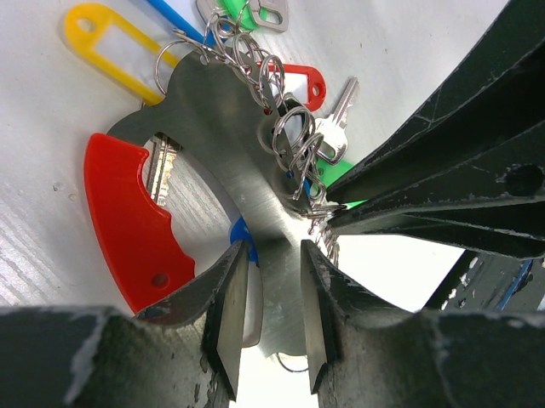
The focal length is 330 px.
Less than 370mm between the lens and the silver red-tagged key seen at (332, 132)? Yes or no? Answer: yes
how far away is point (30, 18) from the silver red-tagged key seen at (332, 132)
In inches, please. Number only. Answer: 5.2
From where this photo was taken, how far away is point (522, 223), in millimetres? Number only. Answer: 110
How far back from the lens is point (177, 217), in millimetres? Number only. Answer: 138
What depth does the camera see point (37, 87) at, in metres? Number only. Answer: 0.111
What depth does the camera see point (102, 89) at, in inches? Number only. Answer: 4.8
